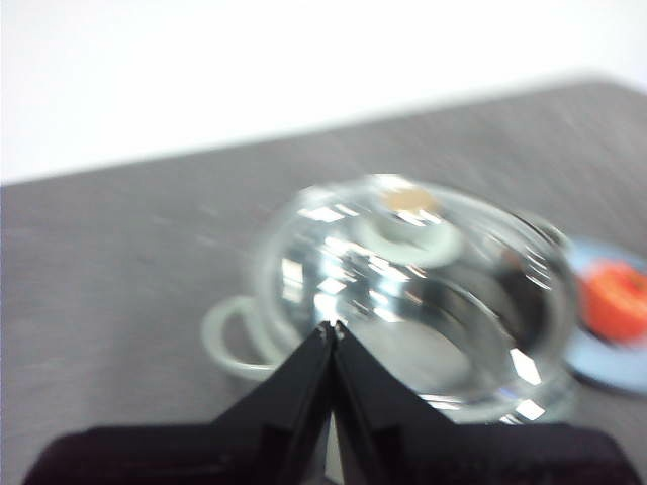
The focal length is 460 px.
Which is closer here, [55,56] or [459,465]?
[459,465]

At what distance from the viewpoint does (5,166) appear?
696 mm

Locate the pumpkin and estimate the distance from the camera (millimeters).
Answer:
(616, 299), 430 millimeters

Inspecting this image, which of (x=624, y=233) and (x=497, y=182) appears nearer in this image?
(x=624, y=233)

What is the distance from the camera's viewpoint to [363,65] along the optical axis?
33.73 inches

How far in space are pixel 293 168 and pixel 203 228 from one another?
19.0 cm

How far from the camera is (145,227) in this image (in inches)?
24.12

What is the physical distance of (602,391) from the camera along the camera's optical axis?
1.359 ft

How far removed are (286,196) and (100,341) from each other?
0.312 metres

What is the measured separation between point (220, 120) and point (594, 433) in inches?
32.33

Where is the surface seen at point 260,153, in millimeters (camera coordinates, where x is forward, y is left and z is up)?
(771, 119, 151)

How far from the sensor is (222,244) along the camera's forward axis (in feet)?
1.916

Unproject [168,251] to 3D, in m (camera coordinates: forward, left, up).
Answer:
(0.575, 0.203, -0.010)

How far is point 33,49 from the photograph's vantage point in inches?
25.05

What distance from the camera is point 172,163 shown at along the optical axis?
74.7 cm

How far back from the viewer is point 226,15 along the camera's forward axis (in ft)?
2.365

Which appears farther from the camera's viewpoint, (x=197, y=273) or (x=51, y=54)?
(x=51, y=54)

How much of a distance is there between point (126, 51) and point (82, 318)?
0.422 meters
